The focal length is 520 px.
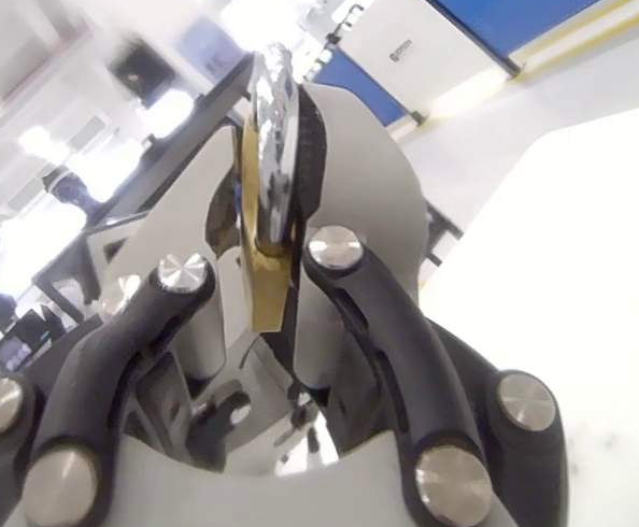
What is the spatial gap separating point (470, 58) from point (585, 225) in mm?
2943

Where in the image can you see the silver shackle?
(273,122)

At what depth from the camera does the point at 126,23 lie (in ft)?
7.638

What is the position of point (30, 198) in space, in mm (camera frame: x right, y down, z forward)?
(-3288, -692, 5591)

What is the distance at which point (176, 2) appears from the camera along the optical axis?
229.3 cm

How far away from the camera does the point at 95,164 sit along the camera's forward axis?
5.421 meters

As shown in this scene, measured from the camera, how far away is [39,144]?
5.247m

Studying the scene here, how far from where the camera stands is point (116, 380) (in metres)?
0.074

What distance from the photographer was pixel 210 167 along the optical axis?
0.118 metres

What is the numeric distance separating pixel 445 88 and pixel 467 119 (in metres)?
0.346

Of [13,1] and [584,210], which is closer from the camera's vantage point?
[584,210]

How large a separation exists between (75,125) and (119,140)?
527 mm

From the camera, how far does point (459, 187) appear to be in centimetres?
267.6

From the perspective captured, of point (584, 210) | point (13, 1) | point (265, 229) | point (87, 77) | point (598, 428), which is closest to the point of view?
point (265, 229)

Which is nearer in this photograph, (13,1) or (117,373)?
(117,373)

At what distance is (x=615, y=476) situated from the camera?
1.052 ft

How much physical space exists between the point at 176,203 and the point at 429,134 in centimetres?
382.1

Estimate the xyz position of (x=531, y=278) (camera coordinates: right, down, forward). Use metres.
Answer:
(0.198, 0.012, 0.515)
